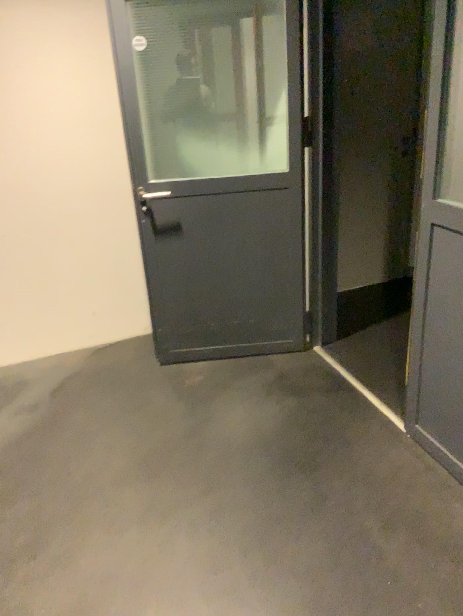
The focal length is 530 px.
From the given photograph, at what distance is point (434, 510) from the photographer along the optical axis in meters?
1.93

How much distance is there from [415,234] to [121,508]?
60.5 inches

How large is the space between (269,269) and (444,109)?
132 centimetres

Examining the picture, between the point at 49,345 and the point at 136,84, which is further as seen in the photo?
the point at 49,345

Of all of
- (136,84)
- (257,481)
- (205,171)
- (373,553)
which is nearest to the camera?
(373,553)

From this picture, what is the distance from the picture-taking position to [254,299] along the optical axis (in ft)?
9.57

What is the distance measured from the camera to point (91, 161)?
9.74ft

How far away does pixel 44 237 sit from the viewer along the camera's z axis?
9.92ft

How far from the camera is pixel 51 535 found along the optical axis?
196cm

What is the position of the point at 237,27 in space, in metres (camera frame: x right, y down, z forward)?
(0.03, -1.28, 2.39)

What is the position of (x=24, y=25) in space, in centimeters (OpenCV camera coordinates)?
(-104, -143, 263)

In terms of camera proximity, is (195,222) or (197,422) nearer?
(197,422)

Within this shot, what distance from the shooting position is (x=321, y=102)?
262 centimetres

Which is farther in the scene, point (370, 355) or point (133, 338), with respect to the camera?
point (133, 338)

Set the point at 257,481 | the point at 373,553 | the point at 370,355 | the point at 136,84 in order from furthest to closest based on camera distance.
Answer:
the point at 370,355 > the point at 136,84 > the point at 257,481 > the point at 373,553

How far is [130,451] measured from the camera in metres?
2.37

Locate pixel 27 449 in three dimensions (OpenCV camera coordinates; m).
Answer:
(-0.94, 0.65, 2.45)

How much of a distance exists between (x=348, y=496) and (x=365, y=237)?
7.36ft

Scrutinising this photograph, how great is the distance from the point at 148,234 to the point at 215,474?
1.25 m

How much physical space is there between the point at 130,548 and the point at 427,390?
4.16 feet

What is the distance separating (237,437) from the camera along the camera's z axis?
2414 millimetres

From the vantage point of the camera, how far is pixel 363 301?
369cm

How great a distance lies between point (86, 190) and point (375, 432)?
6.67 ft
